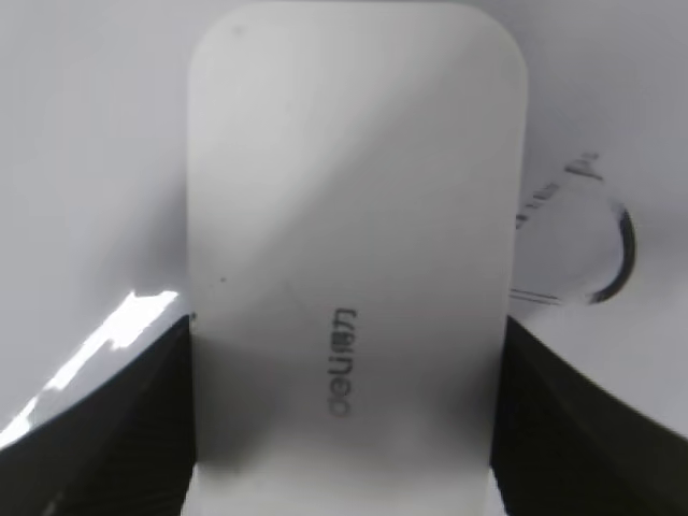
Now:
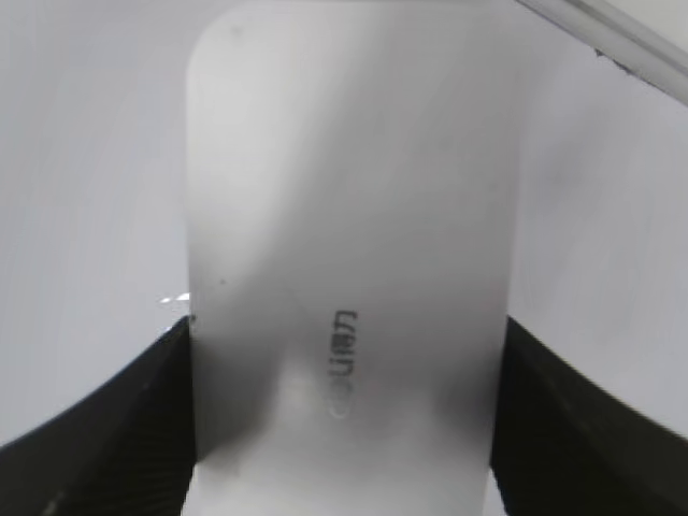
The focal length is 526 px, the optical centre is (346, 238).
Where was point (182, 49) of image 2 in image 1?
out of view
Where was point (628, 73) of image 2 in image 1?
out of view
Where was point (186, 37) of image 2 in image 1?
out of view
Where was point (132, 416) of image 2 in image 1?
on the gripper
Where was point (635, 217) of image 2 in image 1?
out of view
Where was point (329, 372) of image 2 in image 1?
moved
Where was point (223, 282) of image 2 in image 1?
moved
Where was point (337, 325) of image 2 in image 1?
moved
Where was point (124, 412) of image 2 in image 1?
on the gripper
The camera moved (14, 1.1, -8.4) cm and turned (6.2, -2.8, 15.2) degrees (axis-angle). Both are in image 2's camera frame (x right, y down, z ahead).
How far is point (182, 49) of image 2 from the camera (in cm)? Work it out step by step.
Same point in image 1: out of view, so can't triangulate
Depth ≈ 21.1 cm
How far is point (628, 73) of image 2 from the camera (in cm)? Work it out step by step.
Same point in image 1: out of view, so can't triangulate
Depth ≈ 22.8 cm
